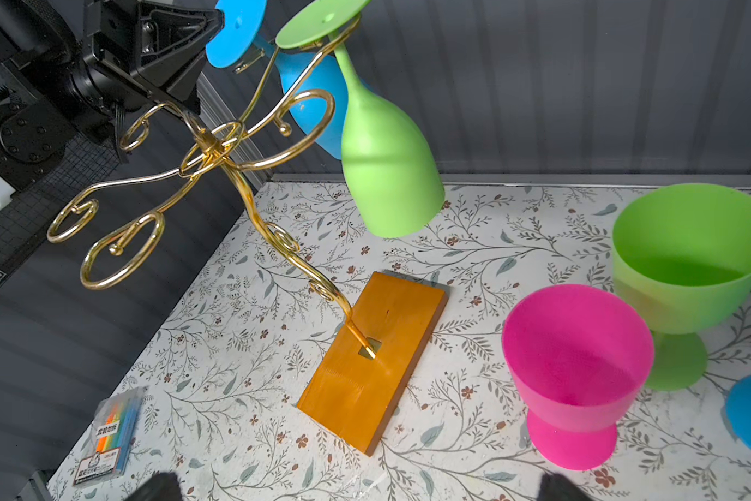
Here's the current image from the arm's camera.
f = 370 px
Going to the pink goblet after the green cup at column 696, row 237, would the gripper head right or left? left
Which edge should a side-to-side scan start from, right or left, if the green cup is meant to come ahead of the pink goblet? right
After turning the picture upside down, would the green cup end up nearer the bottom edge than the pink goblet? yes
